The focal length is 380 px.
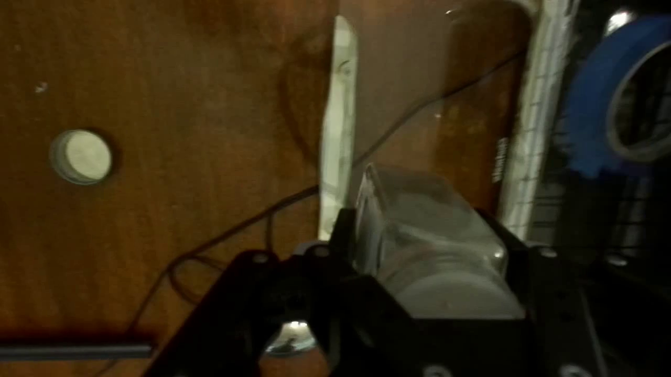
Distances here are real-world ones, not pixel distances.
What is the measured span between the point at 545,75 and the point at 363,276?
0.912ft

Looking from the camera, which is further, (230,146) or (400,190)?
(230,146)

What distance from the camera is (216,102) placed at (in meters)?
0.315

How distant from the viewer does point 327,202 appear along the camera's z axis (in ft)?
1.007

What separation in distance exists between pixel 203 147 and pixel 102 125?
79mm

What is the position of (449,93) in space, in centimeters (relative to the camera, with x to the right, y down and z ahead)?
(9.7, -8.5, 33.7)

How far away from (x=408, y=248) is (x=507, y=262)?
3.4 cm

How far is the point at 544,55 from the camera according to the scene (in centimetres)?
30.0

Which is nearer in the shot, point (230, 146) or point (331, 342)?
point (331, 342)

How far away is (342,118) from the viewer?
11.49 inches

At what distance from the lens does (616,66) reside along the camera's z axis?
0.248m

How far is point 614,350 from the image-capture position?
114 millimetres

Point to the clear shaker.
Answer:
[434, 214]

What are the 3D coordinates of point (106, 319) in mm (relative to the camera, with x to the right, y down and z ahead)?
(-210, 117, 350)

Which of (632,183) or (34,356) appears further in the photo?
(34,356)

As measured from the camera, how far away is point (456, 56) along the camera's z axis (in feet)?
1.083

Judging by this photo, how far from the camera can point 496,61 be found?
1.098 ft

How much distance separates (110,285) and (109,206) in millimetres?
74
